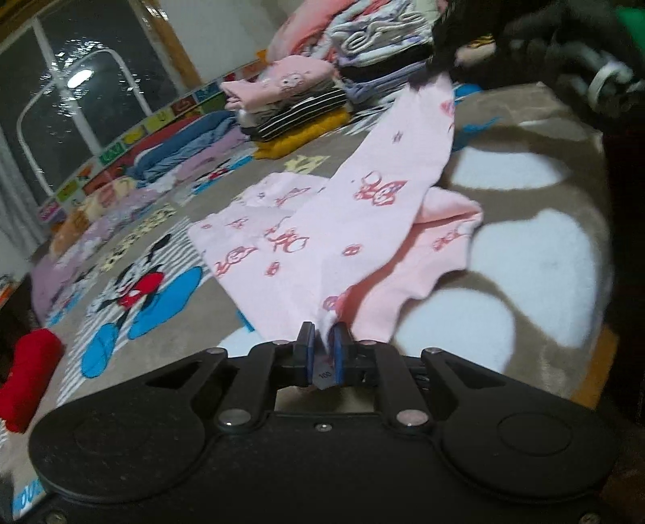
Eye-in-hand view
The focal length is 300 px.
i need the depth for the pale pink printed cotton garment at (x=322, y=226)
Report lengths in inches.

Somewhere near 9.2 inches.

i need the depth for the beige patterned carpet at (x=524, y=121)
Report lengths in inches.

Somewhere near 10.4 inches.

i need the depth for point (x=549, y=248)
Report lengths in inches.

Somewhere near 5.6 inches.

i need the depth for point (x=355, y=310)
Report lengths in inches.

Somewhere near 6.3 inches.

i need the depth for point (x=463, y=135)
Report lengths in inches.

Somewhere near 11.5 inches.

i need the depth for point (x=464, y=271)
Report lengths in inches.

Somewhere near 6.3 inches.

